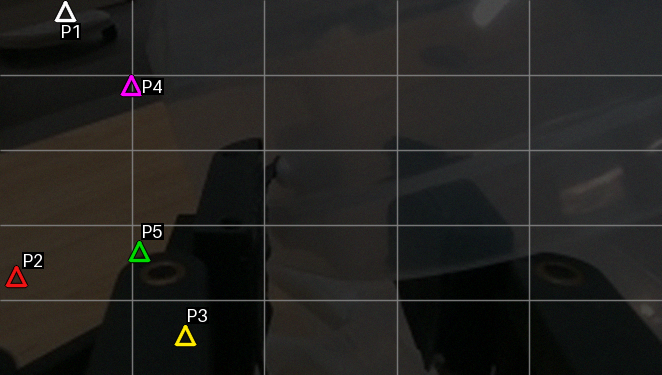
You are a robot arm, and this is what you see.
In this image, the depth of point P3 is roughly 6.0 centimetres.
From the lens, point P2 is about 34.2 centimetres away.
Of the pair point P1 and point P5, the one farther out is point P1.
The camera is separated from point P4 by 162.1 centimetres.
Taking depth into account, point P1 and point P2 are 114.0 centimetres apart.
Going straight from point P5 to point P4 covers 139.6 centimetres.
